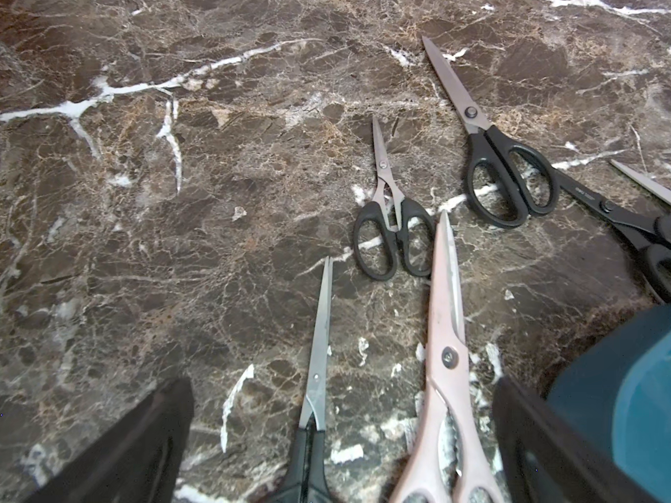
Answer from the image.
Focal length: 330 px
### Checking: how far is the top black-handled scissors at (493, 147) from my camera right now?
Approximately 0.249 m

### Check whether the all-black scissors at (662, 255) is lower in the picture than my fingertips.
No

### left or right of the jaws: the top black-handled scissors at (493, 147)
Right

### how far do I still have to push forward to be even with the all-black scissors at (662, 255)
Approximately 0.132 m

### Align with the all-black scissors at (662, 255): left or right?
Right

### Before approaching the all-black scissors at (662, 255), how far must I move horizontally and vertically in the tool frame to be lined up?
Right by 0.229 m, then down by 0.045 m

